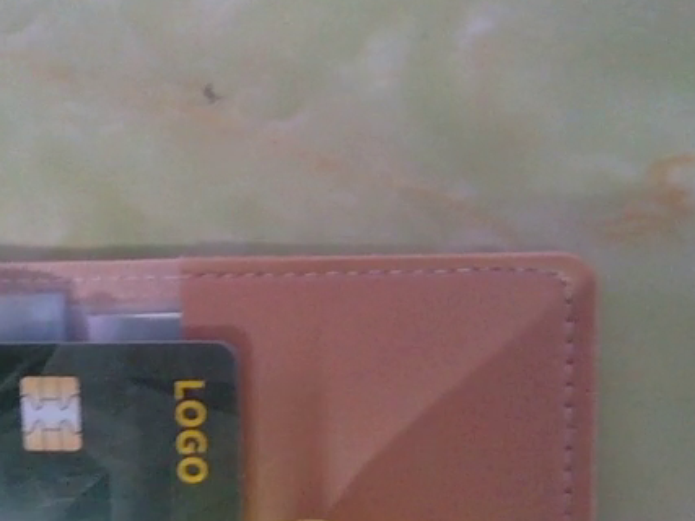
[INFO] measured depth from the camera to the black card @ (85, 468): 9 cm
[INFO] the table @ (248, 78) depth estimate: 10 cm
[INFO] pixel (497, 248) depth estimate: 9 cm
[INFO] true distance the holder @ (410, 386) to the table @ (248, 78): 5 cm
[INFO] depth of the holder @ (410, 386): 9 cm
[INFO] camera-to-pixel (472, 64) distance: 9 cm
